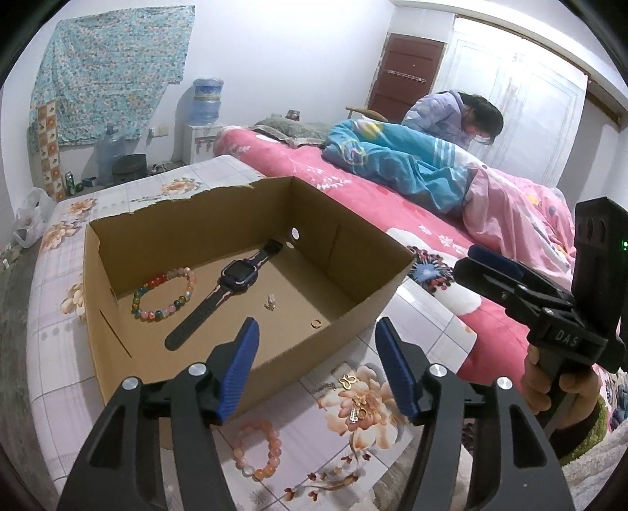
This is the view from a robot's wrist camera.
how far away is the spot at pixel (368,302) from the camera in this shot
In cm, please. Roughly 19.4cm
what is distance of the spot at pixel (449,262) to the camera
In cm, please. Roughly 41.6cm
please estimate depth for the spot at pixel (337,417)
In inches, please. Roughly 8.2in
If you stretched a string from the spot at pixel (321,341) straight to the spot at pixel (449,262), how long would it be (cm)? Roughly 35.7cm
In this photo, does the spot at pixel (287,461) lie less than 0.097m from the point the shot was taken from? No
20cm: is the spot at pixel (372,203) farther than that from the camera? Yes
